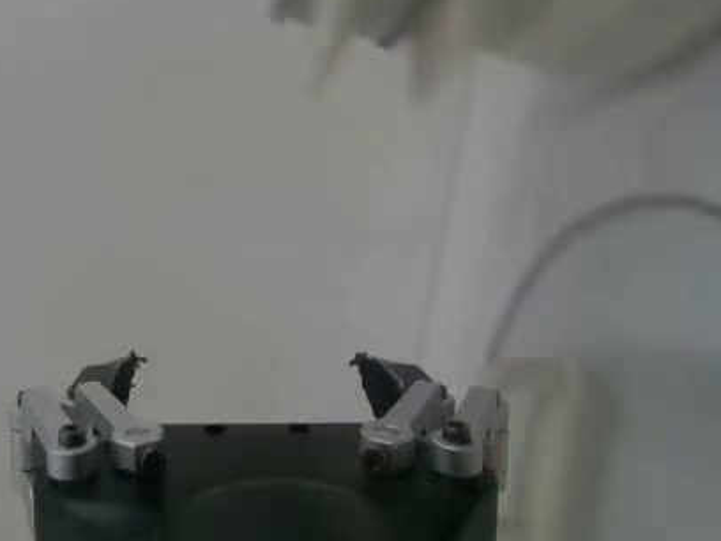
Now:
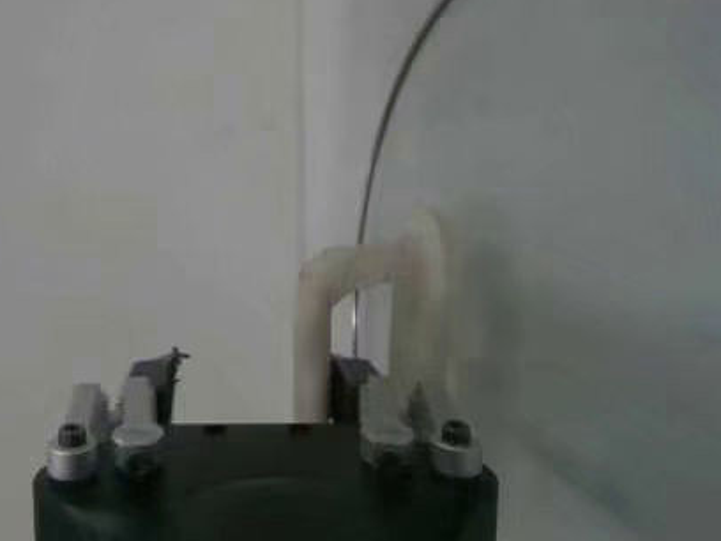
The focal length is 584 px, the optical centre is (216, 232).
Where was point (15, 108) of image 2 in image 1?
[223, 192]
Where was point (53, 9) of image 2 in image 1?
[267, 126]
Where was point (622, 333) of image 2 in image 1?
[683, 437]
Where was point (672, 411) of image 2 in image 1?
[706, 482]
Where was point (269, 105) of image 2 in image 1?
[414, 226]
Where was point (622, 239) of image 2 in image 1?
[689, 385]
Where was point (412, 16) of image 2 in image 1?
[563, 209]
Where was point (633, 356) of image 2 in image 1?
[688, 450]
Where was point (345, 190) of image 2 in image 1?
[478, 309]
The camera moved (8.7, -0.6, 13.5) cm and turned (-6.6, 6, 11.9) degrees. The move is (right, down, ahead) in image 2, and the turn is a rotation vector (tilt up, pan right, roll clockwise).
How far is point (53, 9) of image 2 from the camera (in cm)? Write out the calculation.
Match in image 1: (267, 126)
Lens distortion: small
Without the rotation = (267, 126) rotated by (6.6, -6, -11.9) degrees = (176, 53)
Disparity in x = 176 − 53 = 123 px
Pixels from centre = 176 − 216 = -40 px
Depth = (focal length × move right − pixels from centre × move ahead) / disparity = (584 × 8.7 − (-40) × 13.5) / 123 = (5080.8 − (-540)) / 123 = 5620.8 / 123 = 45.7 cm
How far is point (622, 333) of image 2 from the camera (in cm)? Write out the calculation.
Match in image 1: (683, 437)
Lens distortion: small
Without the rotation = (683, 437) rotated by (6.6, -6, -11.9) degrees = (603, 269)
Disparity in y = 269 − 333 = -64 px
Pixels from centre = 269 − 232 = 37 px
Depth = (focal length × move down − pixels from centre × move ahead) / disparity = (584 × (-0.6) − 37 × 13.5) / (-64) = (-350.4 − 499.5) / (-64) = -849.9 / (-64) = 13.3 cm
